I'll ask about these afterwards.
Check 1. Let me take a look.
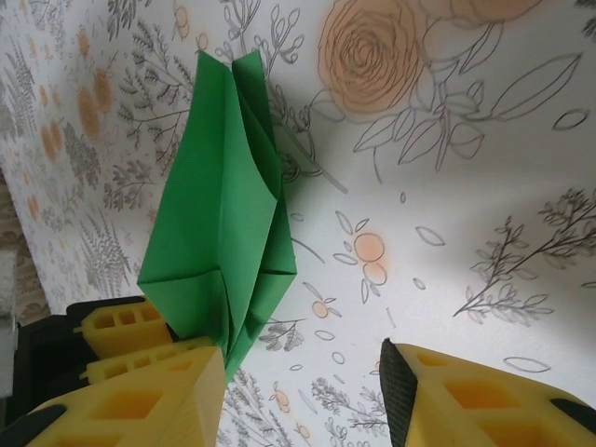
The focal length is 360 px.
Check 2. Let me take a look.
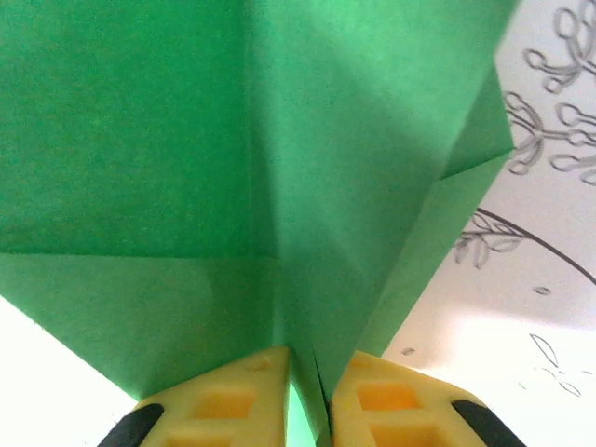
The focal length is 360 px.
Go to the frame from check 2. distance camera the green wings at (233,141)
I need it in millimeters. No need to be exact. 72
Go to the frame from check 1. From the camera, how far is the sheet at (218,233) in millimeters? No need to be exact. 158
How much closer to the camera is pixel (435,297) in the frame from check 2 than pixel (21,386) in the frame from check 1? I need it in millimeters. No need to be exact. 67
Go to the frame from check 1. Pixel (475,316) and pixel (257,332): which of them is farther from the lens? pixel (257,332)
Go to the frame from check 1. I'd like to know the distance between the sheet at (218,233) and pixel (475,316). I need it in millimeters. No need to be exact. 104
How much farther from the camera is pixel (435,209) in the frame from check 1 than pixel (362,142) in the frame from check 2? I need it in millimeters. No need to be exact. 48
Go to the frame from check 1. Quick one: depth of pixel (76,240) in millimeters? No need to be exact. 415
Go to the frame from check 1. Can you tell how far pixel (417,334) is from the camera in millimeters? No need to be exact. 128
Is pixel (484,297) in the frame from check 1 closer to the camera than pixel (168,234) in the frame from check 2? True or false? False.
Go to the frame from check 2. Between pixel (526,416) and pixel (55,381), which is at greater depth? pixel (55,381)
